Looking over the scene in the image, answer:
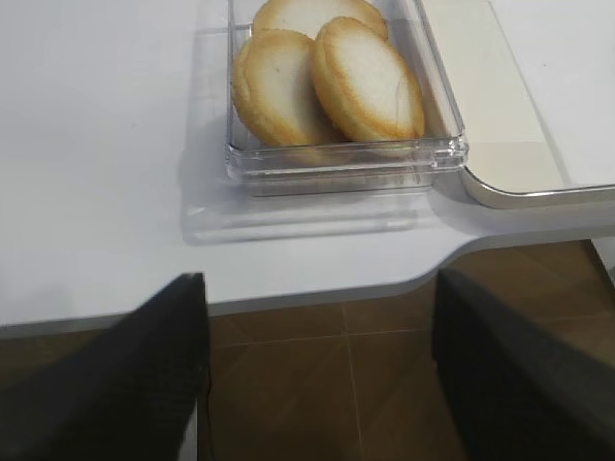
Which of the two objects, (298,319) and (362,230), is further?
(298,319)

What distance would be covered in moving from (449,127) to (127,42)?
262 millimetres

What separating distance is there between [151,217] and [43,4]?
0.809 feet

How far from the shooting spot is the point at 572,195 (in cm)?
29.1

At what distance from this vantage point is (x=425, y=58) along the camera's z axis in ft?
1.11

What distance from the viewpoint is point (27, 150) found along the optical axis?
337 mm

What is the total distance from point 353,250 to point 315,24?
16.9cm

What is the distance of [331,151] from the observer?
27.9 cm

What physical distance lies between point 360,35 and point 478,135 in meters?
0.10

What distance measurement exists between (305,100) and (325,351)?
32.16 inches

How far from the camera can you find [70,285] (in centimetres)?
28.5

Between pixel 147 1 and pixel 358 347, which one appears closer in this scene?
pixel 147 1

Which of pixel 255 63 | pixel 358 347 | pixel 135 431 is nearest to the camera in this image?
pixel 135 431

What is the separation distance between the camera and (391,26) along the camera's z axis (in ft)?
1.28

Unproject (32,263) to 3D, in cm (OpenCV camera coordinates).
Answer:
(-15.5, 1.8, 29.2)

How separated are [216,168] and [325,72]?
9.8 centimetres

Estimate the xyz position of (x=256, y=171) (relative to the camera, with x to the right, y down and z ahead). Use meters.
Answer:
(-0.029, -0.033, 0.282)

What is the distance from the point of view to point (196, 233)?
11.96 inches

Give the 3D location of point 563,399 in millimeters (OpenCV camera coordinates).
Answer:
(32, 21, 64)

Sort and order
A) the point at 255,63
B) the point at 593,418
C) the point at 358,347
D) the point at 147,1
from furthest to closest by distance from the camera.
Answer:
the point at 358,347 > the point at 147,1 > the point at 255,63 > the point at 593,418

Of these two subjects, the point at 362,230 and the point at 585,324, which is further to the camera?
the point at 585,324

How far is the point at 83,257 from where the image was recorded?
0.964 ft

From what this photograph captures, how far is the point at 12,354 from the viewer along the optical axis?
1052 millimetres
